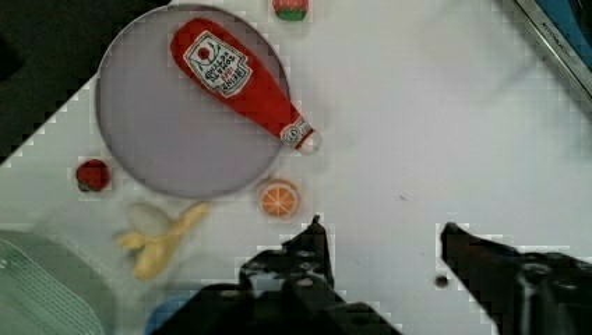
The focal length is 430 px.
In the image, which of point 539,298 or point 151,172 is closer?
point 539,298

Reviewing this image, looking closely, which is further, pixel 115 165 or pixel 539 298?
pixel 115 165

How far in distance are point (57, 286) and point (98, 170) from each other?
14.3 cm

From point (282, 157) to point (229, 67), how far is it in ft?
0.438

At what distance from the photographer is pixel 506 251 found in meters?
0.137

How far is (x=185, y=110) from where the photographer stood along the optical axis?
540mm

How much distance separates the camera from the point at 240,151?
0.547 m

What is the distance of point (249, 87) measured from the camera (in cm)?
49.1

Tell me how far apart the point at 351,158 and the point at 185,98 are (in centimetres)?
22.4

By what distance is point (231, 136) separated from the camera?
0.546m

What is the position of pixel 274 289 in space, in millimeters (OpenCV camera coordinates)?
(-7, 33, 111)

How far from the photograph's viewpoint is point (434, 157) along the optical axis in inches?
22.15

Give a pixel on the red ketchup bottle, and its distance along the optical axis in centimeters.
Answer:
(242, 87), 49.1 centimeters

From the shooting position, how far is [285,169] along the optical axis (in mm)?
554

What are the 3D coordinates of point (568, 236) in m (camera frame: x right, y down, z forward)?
(0.345, 0.096, 0.560)

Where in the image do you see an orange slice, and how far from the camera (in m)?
(279, 198), 0.550 m

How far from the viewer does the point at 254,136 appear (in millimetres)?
547

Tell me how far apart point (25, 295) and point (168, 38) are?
0.346m

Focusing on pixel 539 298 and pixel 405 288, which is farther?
pixel 405 288
